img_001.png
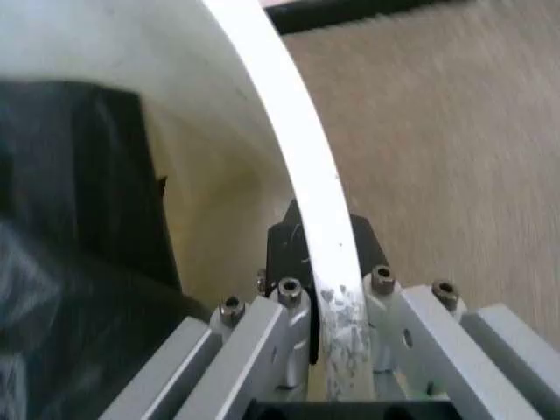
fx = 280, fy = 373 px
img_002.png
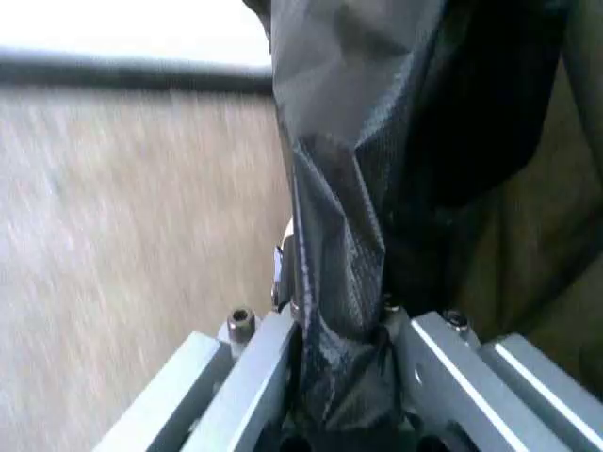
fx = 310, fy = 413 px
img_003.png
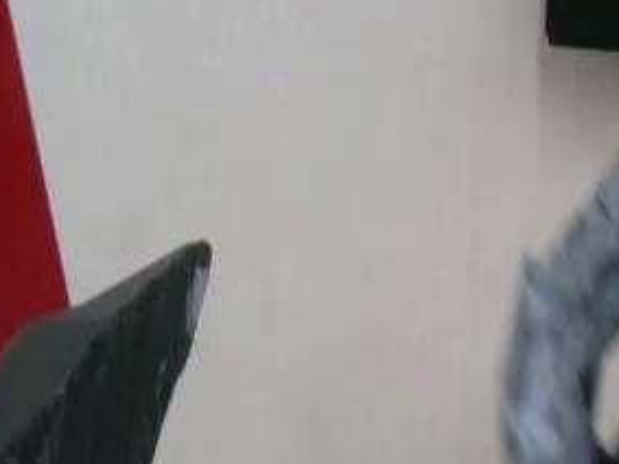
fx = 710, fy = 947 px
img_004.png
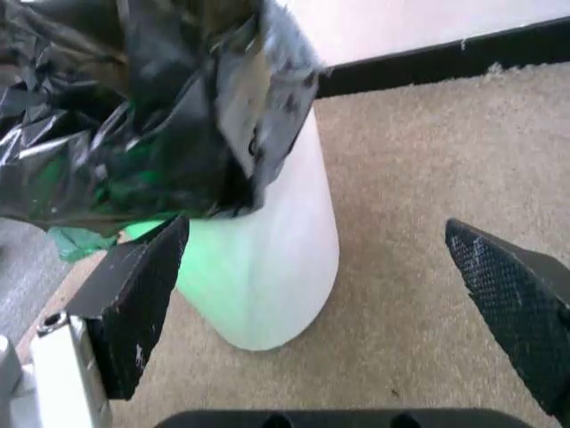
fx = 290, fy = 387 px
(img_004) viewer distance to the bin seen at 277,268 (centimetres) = 29
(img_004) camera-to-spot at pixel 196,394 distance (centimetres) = 38
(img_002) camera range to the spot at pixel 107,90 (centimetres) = 46
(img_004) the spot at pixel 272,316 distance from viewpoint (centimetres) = 33
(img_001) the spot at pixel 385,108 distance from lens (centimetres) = 44
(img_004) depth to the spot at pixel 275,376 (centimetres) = 36
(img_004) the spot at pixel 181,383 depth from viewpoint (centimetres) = 40
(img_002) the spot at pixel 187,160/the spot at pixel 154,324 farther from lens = spot at pixel 187,160
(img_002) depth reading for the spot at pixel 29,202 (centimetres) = 39
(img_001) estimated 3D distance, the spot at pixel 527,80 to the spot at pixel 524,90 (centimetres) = 1
